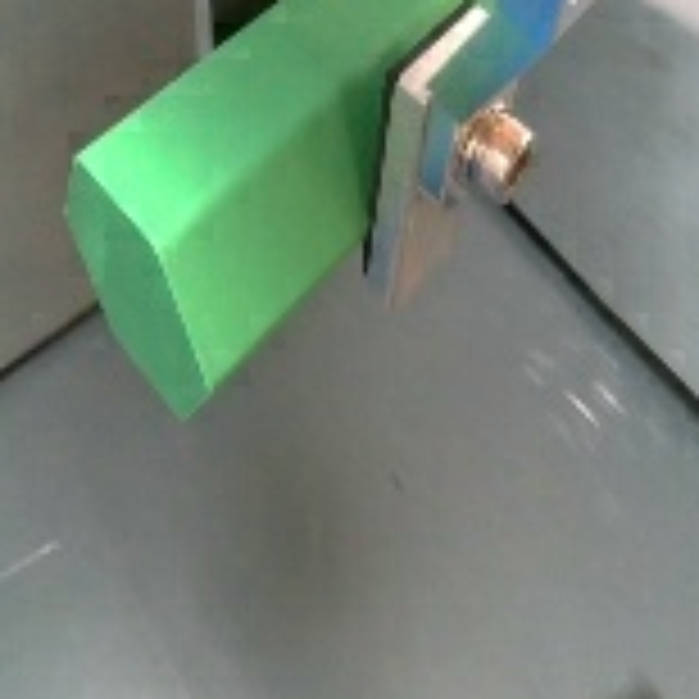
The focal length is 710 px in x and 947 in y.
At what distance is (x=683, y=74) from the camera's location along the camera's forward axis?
14.20 inches

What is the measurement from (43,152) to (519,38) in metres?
0.266

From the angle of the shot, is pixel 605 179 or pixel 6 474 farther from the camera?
pixel 605 179

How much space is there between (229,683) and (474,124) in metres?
0.218

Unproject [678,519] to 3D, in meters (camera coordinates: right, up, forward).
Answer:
(0.147, -0.057, 0.338)

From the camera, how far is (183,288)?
4.58 inches

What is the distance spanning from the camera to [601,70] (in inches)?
14.85

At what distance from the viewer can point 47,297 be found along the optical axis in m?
0.326

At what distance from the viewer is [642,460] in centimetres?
34.9

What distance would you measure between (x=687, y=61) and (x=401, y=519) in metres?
0.218

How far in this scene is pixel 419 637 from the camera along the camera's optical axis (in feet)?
0.985

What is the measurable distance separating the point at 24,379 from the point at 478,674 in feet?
0.742

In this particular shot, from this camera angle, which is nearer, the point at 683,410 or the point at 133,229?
the point at 133,229

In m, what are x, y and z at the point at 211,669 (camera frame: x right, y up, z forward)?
(-0.056, -0.096, 0.283)

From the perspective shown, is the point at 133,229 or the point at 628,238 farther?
the point at 628,238

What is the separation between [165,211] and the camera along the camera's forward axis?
11.5 cm

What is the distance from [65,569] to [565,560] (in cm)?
21.5

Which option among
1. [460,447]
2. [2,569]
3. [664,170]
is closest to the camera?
[2,569]

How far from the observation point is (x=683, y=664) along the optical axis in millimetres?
310

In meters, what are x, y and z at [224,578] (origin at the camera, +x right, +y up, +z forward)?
(-0.053, -0.073, 0.299)

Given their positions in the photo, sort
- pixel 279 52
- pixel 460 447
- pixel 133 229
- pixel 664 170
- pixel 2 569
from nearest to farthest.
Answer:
pixel 133 229, pixel 279 52, pixel 2 569, pixel 460 447, pixel 664 170

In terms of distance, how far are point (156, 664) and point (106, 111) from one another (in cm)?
19.2

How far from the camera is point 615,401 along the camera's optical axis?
36.2 centimetres
